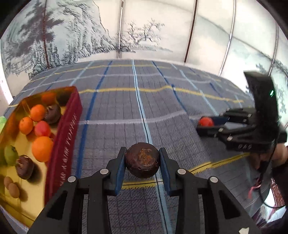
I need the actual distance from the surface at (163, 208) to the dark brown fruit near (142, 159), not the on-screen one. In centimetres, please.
6.9
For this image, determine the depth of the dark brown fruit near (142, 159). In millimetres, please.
102
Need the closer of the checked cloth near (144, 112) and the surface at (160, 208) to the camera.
surface at (160, 208)
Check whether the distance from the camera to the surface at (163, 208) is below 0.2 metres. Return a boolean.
true
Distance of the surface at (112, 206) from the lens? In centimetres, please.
9.6
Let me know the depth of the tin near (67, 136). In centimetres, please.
12.5
